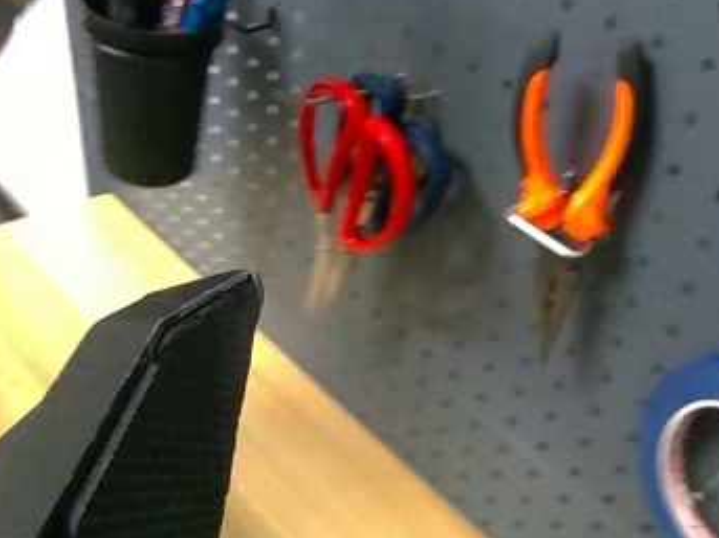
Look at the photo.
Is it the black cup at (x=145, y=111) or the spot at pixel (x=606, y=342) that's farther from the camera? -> black cup at (x=145, y=111)
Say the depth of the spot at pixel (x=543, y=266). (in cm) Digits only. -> 38.2
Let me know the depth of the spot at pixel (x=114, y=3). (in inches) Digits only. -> 20.3
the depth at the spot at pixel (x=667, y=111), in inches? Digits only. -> 13.0
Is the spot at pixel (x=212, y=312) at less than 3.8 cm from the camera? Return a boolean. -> false
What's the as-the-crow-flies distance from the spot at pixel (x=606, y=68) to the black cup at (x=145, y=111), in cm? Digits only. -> 28.4
